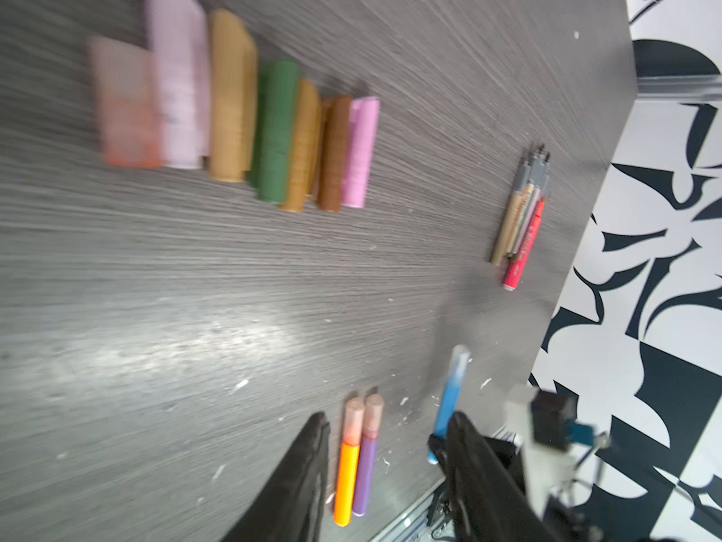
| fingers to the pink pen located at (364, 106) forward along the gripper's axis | 12.2 cm |
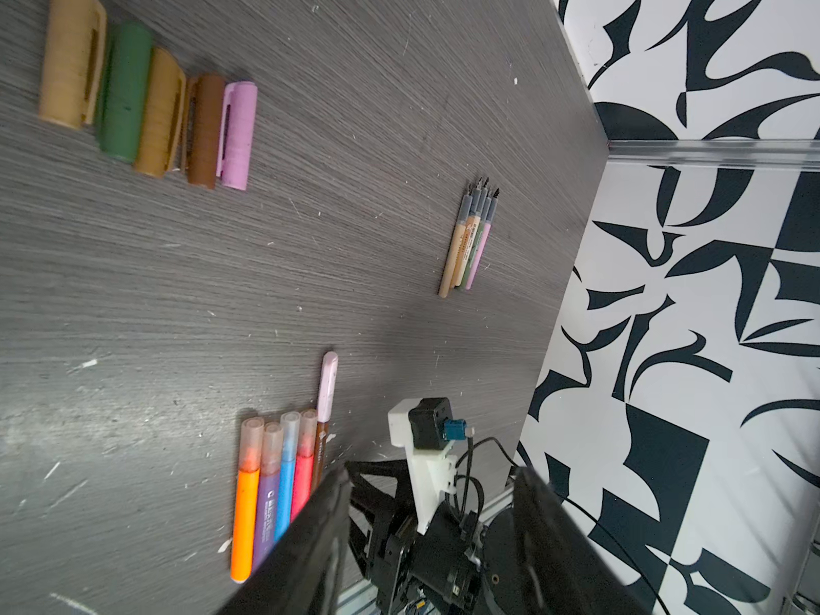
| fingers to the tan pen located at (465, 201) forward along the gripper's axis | 33.0 cm |
